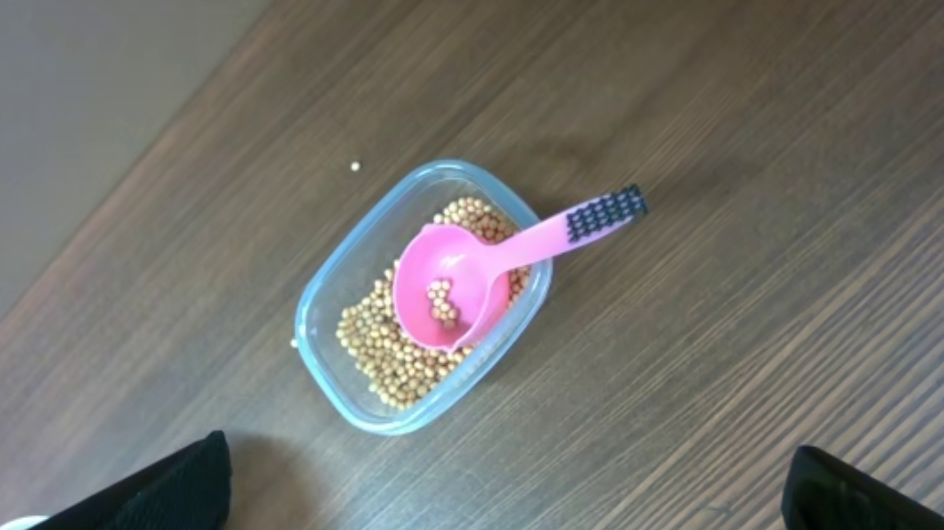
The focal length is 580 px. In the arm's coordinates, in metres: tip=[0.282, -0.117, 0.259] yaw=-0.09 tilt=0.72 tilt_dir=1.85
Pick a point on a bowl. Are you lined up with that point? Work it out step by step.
Bowl: at (445, 180)
Going straight down, the gripper lands at: (646, 420)
Gap right in the image ≈ -0.108 m
Gap up in the image ≈ 0.141 m
Image right, in the arm's axes = (cos(yaw), sin(yaw)) = (cos(-0.09), sin(-0.09)) = (0.996, -0.090)
Image up, in the arm's axes = (-sin(yaw), cos(yaw)) = (0.090, 0.996)
Move = gap right × image right + gap up × image up = -0.108 × (0.996, -0.090) + 0.141 × (0.090, 0.996) = (-0.095, 0.150) m
Target = tip + move = (0.282, -0.117) + (-0.095, 0.150) = (0.187, 0.033) m
Length of the move = √((-0.095)² + 0.150²) = 0.178 m
Lined up (within 0.02 m)? 0.178 ≥ 0.02, so no
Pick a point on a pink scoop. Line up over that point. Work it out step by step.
Pink scoop: at (448, 253)
Going straight down, the gripper lands at: (646, 420)
Gap right in the image ≈ -0.114 m
Gap up in the image ≈ 0.101 m
Image right, in the arm's axes = (cos(yaw), sin(yaw)) = (cos(-0.09), sin(-0.09)) = (0.996, -0.090)
Image up, in the arm's axes = (-sin(yaw), cos(yaw)) = (0.090, 0.996)
Move = gap right × image right + gap up × image up = -0.114 × (0.996, -0.090) + 0.101 × (0.090, 0.996) = (-0.104, 0.111) m
Target = tip + move = (0.282, -0.117) + (-0.104, 0.111) = (0.178, -0.006) m
Length of the move = √((-0.104)² + 0.111²) = 0.152 m
Lined up before moving (within 0.02 m)? 0.152 ≥ 0.02, so no
